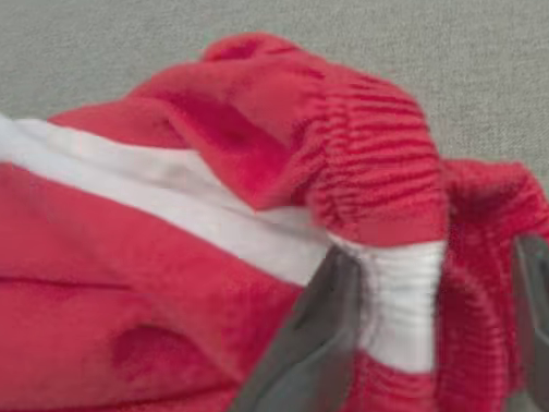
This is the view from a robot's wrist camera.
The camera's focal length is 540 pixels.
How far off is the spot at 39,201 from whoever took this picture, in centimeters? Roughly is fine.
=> 13 cm
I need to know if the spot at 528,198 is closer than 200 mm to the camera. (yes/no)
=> Yes
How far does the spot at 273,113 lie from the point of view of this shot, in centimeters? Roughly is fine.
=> 10 cm
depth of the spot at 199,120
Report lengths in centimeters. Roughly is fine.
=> 11 cm
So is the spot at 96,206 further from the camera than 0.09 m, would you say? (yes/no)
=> Yes
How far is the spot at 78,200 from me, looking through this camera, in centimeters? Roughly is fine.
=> 13 cm
